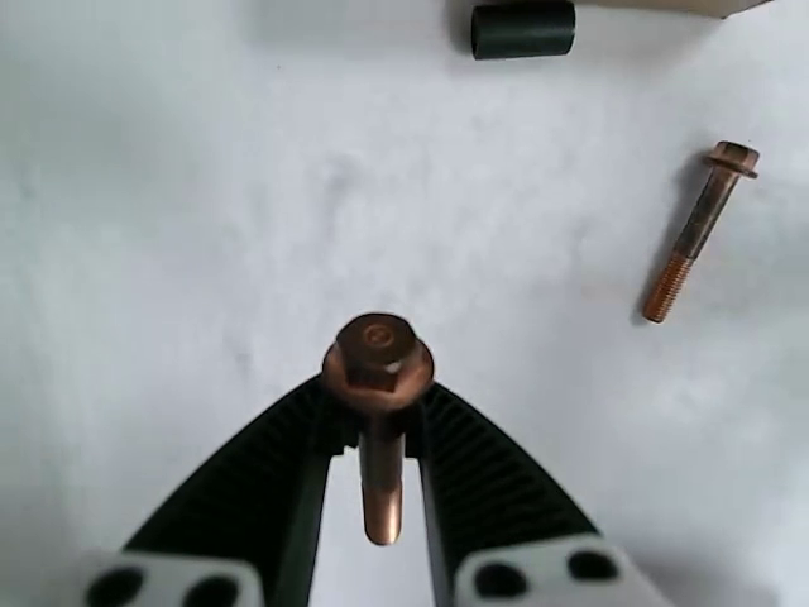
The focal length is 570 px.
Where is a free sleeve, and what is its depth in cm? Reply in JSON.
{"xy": [525, 28], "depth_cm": 21.1}
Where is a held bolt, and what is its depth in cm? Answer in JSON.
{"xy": [377, 381], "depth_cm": 11.2}
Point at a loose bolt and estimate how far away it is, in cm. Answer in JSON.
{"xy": [698, 230], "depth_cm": 23.5}
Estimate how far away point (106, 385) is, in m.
0.247
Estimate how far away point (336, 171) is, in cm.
23.3
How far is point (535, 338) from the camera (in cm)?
25.1
